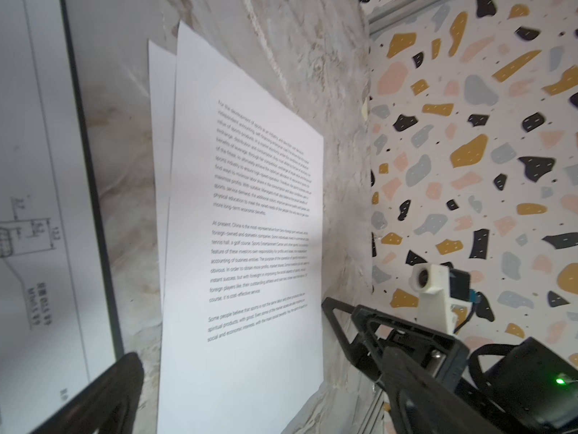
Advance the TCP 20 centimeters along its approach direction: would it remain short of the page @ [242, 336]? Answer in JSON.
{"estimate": false}
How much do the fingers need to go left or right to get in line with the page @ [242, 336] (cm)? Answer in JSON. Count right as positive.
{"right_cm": -1.4}
